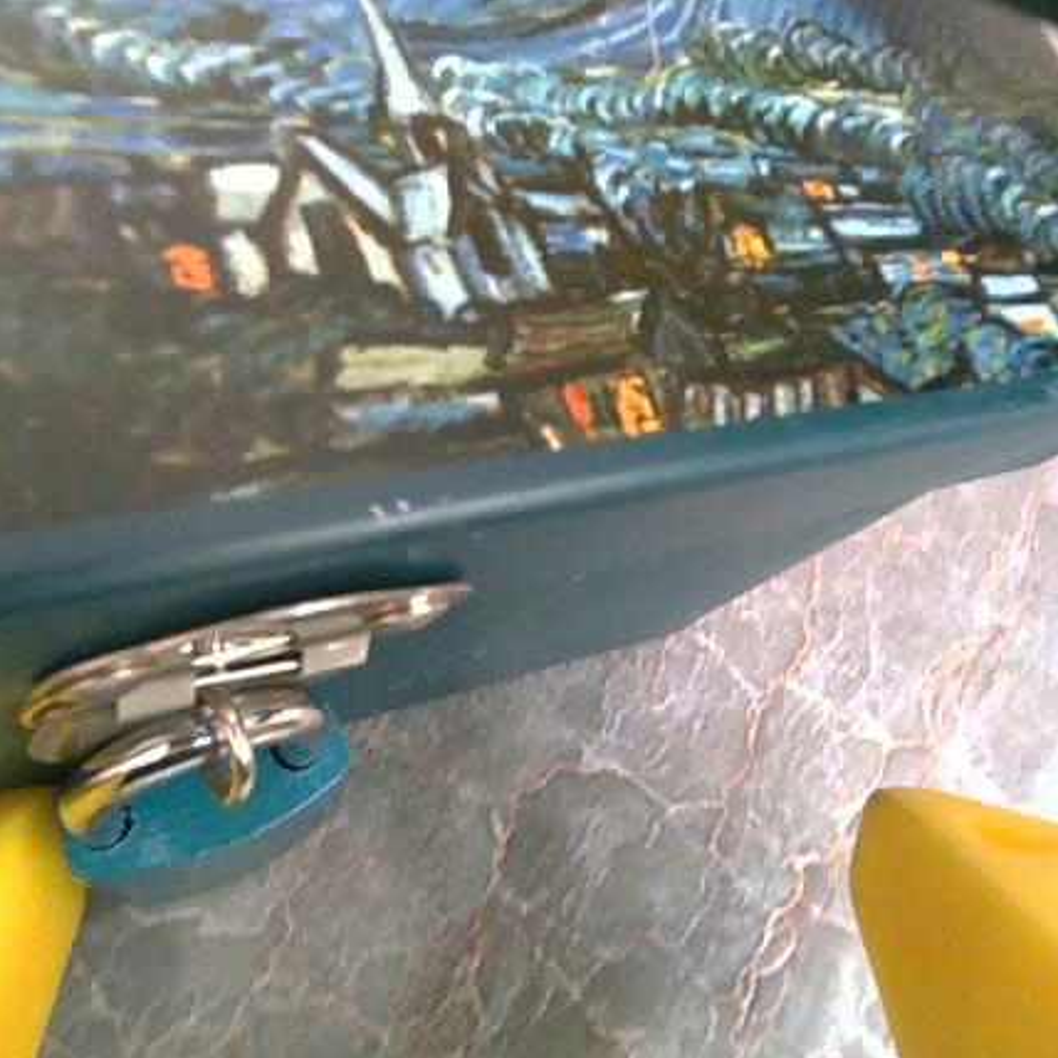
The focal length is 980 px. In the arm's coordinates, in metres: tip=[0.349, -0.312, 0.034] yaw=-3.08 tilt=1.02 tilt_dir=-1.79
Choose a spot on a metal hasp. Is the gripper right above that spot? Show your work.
Metal hasp: at (166, 708)
Where the gripper would land: (395, 862)
Gap right in the image ≈ -0.032 m
Gap up in the image ≈ 0.003 m
Image right, in the arm's axes = (cos(yaw), sin(yaw)) = (cos(-3.08), sin(-3.08)) = (-0.998, -0.062)
Image up, in the arm's axes = (-sin(yaw), cos(yaw)) = (0.062, -0.998)
Move = gap right × image right + gap up × image up = -0.032 × (-0.998, -0.062) + 0.003 × (0.062, -0.998) = (0.032, -0.001) m
Target = tip + move = (0.349, -0.312) + (0.032, -0.001) = (0.381, -0.313) m
Distance to move = √(0.032² + (-0.001)²) = 0.032 m
Lined up (within 0.02 m)? 0.032 ≥ 0.02, so no
